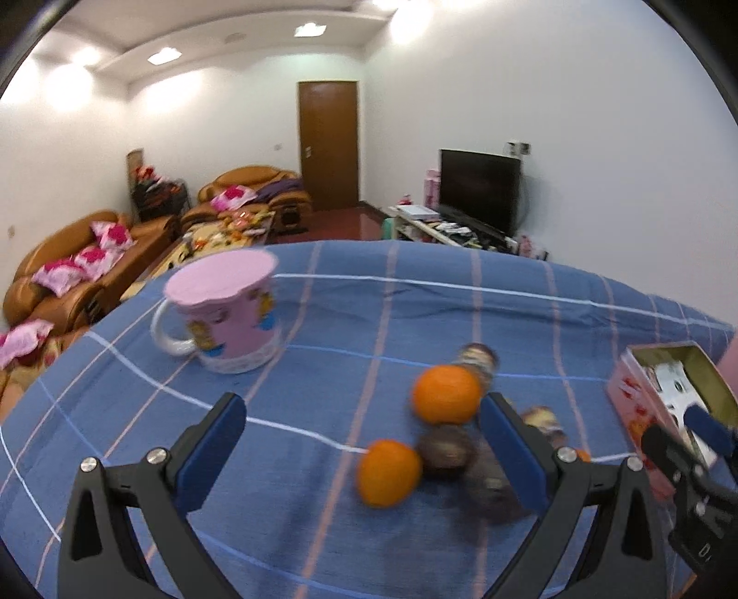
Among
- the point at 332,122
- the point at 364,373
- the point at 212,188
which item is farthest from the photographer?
the point at 332,122

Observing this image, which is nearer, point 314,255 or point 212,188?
point 314,255

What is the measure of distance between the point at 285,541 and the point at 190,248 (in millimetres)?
1720

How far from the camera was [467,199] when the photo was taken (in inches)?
64.17

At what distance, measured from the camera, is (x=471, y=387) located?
0.583 feet

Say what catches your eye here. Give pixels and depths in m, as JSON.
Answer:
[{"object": "pink mug", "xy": [226, 314], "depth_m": 0.195}, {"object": "dark brown round fruit", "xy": [445, 451], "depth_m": 0.146}, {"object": "orange", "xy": [389, 472], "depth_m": 0.131}]

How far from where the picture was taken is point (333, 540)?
0.117 meters

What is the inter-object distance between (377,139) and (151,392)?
12.639 feet

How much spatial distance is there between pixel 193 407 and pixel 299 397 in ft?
0.296

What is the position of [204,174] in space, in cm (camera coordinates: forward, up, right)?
(320.3, 199.2, -221.9)

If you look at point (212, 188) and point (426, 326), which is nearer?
point (426, 326)

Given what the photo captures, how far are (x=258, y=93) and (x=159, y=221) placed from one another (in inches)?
88.12

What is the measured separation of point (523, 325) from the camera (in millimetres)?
251

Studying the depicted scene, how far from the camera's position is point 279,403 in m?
0.201

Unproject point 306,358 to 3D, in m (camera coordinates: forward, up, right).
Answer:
(0.247, -0.039, -0.048)

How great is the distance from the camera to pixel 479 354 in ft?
0.663

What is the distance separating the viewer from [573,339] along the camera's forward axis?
0.234 metres

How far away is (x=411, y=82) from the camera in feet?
6.798
